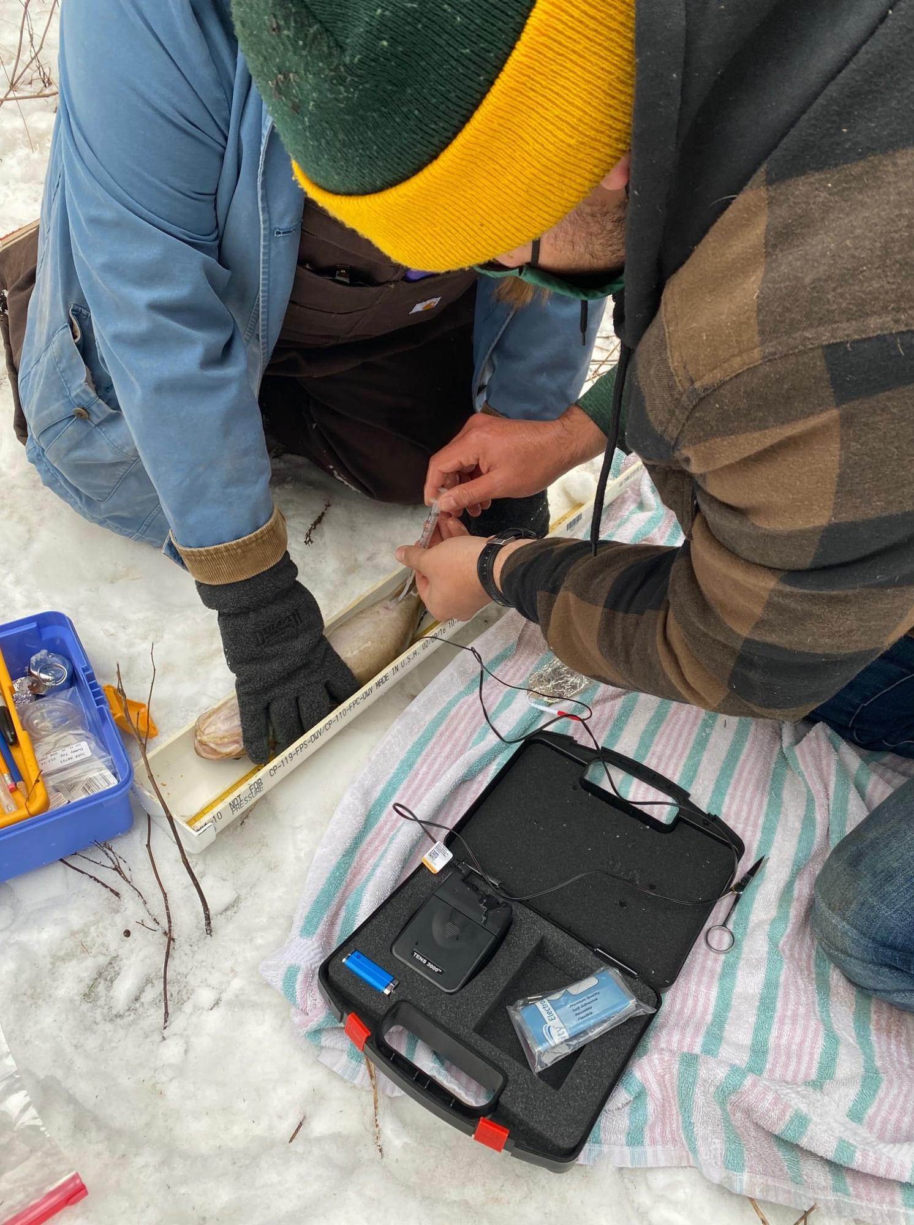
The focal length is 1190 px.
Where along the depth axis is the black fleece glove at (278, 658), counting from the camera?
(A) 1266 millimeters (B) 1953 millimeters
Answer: A
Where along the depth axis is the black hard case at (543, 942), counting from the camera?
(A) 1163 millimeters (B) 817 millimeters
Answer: A
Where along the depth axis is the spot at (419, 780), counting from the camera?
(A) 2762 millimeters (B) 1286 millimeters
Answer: B
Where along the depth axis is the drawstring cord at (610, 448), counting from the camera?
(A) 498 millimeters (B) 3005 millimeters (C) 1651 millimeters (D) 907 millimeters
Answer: D
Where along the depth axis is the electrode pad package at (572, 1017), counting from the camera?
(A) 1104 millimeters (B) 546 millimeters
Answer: A
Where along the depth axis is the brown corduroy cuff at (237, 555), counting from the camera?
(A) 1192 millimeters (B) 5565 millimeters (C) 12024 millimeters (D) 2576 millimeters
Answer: A
